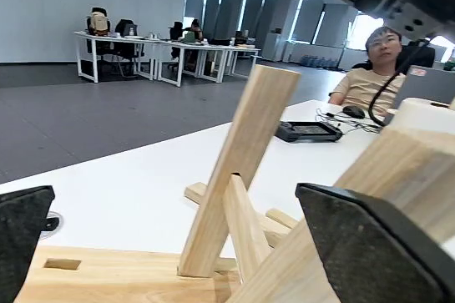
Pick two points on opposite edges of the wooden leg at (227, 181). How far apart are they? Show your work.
Physical span ≈ 21.6 cm
Endpoints: (186, 275), (278, 69)
Span in pixels = √((278 - 186)² + (275 - 69)²) = 226 px
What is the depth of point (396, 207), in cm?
6.4
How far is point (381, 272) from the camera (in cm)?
5.8
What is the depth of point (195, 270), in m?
0.275
